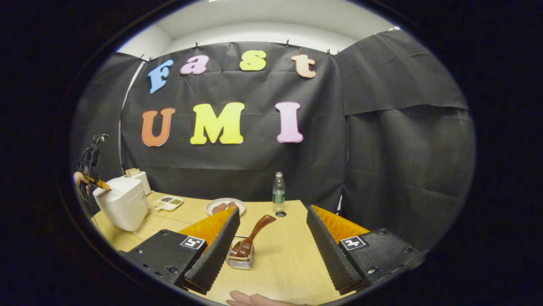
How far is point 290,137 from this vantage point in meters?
0.839

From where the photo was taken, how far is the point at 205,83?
0.739m

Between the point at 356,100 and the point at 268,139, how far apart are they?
26.99 inches

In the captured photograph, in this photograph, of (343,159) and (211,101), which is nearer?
(211,101)

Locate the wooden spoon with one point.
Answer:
(254, 231)

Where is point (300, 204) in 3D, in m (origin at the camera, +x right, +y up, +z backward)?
(0.155, -0.305, -0.708)

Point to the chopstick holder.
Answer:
(240, 262)

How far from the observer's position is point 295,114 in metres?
0.831

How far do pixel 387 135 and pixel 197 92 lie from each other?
4.040 feet

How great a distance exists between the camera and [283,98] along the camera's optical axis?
0.832 metres

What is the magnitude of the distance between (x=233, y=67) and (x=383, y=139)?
1.126 m

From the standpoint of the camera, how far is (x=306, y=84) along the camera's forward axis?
0.834 m

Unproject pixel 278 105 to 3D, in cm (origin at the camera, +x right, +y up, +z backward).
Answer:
(3.7, 36.8, -81.9)

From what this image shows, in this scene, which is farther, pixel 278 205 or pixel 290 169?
pixel 290 169

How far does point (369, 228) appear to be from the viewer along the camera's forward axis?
22.76 inches

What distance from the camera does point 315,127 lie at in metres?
0.872

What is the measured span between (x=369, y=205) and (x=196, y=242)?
0.914 metres

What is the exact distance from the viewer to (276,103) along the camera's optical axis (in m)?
0.831

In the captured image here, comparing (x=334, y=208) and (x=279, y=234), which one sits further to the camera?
(x=334, y=208)
